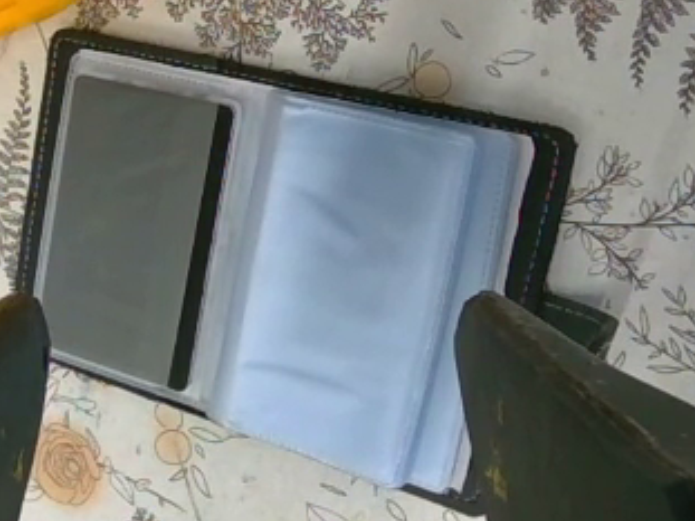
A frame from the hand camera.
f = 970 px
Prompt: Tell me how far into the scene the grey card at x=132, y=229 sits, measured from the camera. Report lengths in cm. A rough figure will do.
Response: Roughly 28 centimetres

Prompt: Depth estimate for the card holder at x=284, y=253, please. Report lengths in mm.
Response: Roughly 265 millimetres

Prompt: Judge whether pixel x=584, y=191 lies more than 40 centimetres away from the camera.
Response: No

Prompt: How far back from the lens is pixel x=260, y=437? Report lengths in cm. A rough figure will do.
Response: Roughly 28 centimetres

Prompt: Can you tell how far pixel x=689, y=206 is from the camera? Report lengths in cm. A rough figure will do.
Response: Roughly 24 centimetres

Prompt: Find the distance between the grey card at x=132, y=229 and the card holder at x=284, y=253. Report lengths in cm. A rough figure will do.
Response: Roughly 5 centimetres

